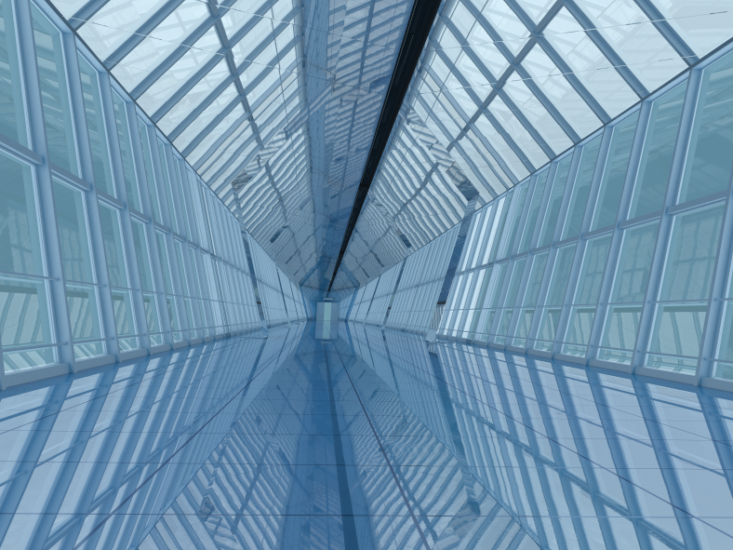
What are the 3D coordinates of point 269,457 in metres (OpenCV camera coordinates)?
(-0.45, 0.82, 4.18)

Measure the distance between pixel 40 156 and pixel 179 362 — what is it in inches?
139

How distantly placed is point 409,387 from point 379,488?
190 inches

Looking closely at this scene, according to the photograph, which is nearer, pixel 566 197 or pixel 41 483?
pixel 41 483

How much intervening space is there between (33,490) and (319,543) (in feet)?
4.16

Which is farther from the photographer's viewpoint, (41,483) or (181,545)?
(41,483)

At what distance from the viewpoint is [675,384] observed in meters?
9.57

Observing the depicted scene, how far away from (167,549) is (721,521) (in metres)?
1.86

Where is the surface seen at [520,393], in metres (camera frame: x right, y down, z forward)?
(1.46, 1.05, 7.99)

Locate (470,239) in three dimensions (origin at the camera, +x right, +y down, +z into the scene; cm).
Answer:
(309, -104, 2408)

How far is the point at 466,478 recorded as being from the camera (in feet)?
12.3

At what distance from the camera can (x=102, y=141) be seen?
27979 millimetres

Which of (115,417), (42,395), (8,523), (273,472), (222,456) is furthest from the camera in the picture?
(42,395)

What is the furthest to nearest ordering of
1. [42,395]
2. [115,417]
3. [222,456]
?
[42,395]
[115,417]
[222,456]

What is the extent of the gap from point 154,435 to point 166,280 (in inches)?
910

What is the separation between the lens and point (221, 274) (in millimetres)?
23646

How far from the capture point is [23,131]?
28865 millimetres

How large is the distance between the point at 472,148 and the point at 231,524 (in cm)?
1375

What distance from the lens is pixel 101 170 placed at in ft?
88.5

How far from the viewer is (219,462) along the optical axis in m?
4.01

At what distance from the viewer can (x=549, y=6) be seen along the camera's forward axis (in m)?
7.87

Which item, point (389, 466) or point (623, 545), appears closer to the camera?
point (623, 545)

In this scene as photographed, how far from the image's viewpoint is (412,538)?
9.10ft
